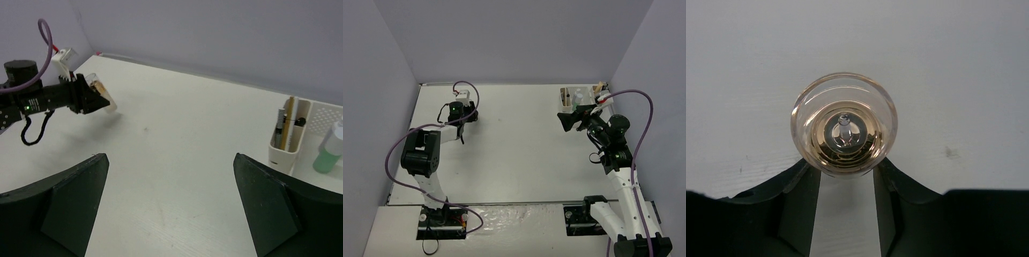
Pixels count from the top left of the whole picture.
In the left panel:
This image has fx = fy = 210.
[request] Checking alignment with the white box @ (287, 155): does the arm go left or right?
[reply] Right.
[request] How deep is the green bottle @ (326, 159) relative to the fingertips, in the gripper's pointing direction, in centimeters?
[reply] 13.6 centimeters.
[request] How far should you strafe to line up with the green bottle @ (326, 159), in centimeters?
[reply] Right: 29.7 centimeters.
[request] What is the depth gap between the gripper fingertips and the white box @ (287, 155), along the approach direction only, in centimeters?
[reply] 10.5 centimeters.
